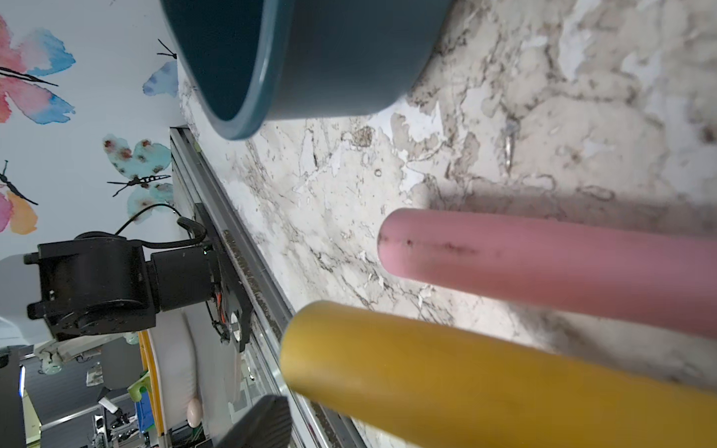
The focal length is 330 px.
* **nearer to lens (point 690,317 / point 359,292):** Point 690,317
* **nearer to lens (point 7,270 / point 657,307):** Point 657,307
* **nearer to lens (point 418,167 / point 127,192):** Point 418,167
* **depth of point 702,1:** 61 mm
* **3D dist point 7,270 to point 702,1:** 444 mm
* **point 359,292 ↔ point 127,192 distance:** 604 mm
